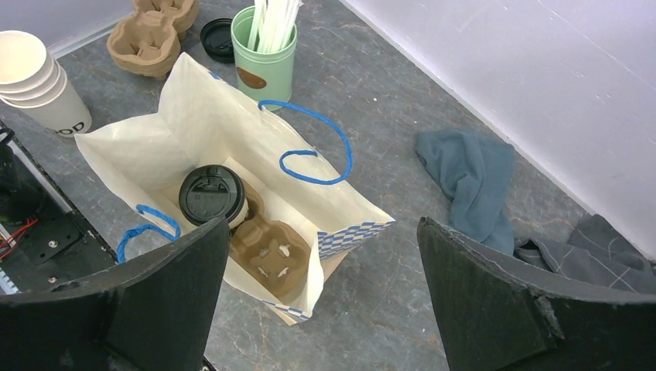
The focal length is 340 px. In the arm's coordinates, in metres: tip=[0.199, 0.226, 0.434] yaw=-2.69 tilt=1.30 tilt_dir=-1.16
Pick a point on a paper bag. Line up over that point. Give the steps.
Paper bag: at (210, 127)
Where the gripper would land: (283, 300)
Offset right in the image ~ -0.114 m
Offset up in the image ~ 0.204 m
Image right, in the arm's axes = (cos(yaw), sin(yaw)) = (cos(-2.69), sin(-2.69)) = (-0.900, -0.436)
Image up, in the arm's axes = (-sin(yaw), cos(yaw)) = (0.436, -0.900)
Move = offset right * image right + offset up * image up = -0.114 * (-0.900, -0.436) + 0.204 * (0.436, -0.900) = (0.192, -0.134) m
New position = tip + move = (0.199, 0.226) + (0.192, -0.134) = (0.391, 0.092) m
Distance to move = sqrt(0.192**2 + (-0.134)**2) = 0.234 m
Lined up before moving (within 0.02 m)? 0.234 >= 0.02, so no
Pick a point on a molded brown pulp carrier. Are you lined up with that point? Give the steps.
Molded brown pulp carrier: at (276, 266)
Where the gripper would land: (283, 300)
Offset right in the image ~ -0.014 m
Offset up in the image ~ 0.054 m
Image right, in the arm's axes = (cos(yaw), sin(yaw)) = (cos(-2.69), sin(-2.69)) = (-0.900, -0.436)
Image up, in the arm's axes = (-sin(yaw), cos(yaw)) = (0.436, -0.900)
Move = offset right * image right + offset up * image up = -0.014 * (-0.900, -0.436) + 0.054 * (0.436, -0.900) = (0.036, -0.042) m
New position = tip + move = (0.199, 0.226) + (0.036, -0.042) = (0.235, 0.184) m
Distance to move = sqrt(0.036**2 + (-0.042)**2) = 0.055 m
Lined up (within 0.02 m)? 0.055 >= 0.02, so no
